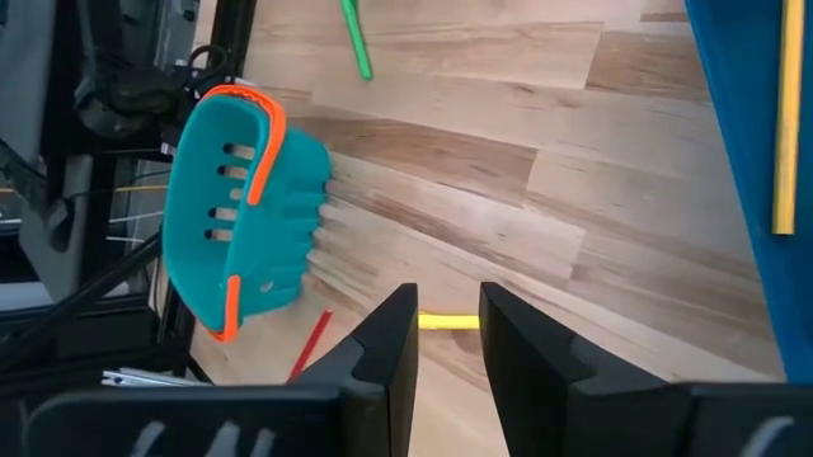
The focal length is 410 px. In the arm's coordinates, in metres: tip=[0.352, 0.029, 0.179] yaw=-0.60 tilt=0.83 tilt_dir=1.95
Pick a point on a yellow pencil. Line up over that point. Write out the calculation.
Yellow pencil: pixel (783, 169)
Going straight down, the gripper lands at: (642, 275)
Gap right in the image ≈ 0.066 m
Gap up in the image ≈ 0.055 m
Image right, in the arm's axes = (cos(yaw), sin(yaw)) = (cos(-0.60), sin(-0.60)) = (0.825, -0.565)
Image up, in the arm's axes = (-sin(yaw), cos(yaw)) = (0.565, 0.825)
Move = gap right × image right + gap up × image up = 0.066 × (0.825, -0.565) + 0.055 × (0.565, 0.825) = (0.086, 0.008) m
New position = tip + move = (0.352, 0.029) + (0.086, 0.008) = (0.438, 0.037) m
Distance to move = √(0.086² + 0.008²) = 0.086 m
Lined up before moving (within 0.02 m)? 0.086 ≥ 0.02, so no
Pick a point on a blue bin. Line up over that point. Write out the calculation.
Blue bin: pixel (738, 24)
Going straight down, the gripper lands at: (642, 275)
Gap right in the image ≈ 0.052 m
Gap up in the image ≈ 0.137 m
Image right, in the arm's axes = (cos(yaw), sin(yaw)) = (cos(-0.60), sin(-0.60)) = (0.825, -0.565)
Image up, in the arm's axes = (-sin(yaw), cos(yaw)) = (0.565, 0.825)
Move = gap right × image right + gap up × image up = 0.052 × (0.825, -0.565) + 0.137 × (0.565, 0.825) = (0.120, 0.084) m
New position = tip + move = (0.352, 0.029) + (0.120, 0.084) = (0.472, 0.113) m
Distance to move = √(0.120² + 0.084²) = 0.146 m
Lined up before moving (within 0.02 m)? 0.146 ≥ 0.02, so no
